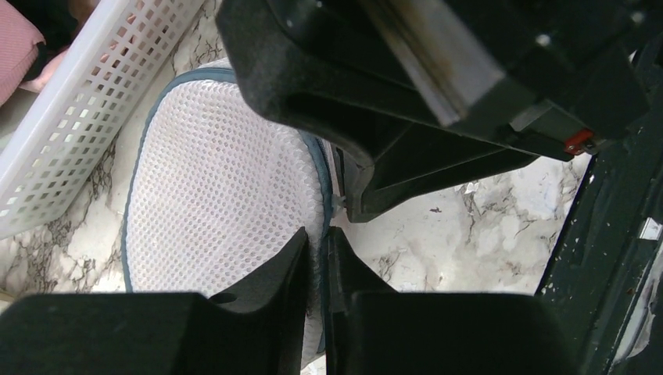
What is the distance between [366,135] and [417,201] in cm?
21.0

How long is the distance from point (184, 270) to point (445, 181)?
14.4 cm

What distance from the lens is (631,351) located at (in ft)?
0.805

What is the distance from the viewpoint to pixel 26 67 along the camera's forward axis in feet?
0.812

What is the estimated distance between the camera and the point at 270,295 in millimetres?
74

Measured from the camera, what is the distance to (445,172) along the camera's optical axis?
0.401ft

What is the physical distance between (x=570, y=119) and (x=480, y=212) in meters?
0.202

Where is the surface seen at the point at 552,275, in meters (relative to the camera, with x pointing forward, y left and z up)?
(0.256, -0.166, -0.064)

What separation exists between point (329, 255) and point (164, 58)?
0.265m

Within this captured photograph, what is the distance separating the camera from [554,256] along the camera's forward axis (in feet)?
0.840

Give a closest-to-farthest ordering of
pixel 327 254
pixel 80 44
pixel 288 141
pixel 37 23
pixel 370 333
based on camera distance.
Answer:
pixel 370 333 < pixel 327 254 < pixel 288 141 < pixel 80 44 < pixel 37 23

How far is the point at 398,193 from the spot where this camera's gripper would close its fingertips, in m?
0.040

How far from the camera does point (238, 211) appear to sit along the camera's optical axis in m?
0.164

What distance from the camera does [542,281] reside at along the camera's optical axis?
256mm

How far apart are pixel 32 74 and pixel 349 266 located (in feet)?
0.988

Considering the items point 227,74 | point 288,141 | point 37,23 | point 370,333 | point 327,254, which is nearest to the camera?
point 370,333

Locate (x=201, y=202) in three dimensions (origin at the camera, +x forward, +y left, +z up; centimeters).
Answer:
(17.7, 7.0, -0.6)

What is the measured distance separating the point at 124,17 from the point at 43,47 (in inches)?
3.51

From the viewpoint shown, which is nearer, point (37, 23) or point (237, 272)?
point (237, 272)

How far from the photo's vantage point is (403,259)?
0.881 feet

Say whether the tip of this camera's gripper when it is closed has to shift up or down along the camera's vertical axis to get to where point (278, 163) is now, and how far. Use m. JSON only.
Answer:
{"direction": "up", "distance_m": 0.031}

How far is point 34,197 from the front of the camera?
24.4 centimetres

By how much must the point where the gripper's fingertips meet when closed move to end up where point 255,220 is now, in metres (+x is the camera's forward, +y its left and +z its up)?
(0.009, 0.030, 0.005)

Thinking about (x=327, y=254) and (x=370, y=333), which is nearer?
(x=370, y=333)

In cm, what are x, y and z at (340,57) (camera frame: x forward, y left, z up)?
(4.1, -0.1, 1.6)

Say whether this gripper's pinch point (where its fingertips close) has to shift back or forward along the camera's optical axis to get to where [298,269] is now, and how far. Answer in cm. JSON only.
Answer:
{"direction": "back", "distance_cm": 5.5}

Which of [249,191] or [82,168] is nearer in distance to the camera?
[249,191]
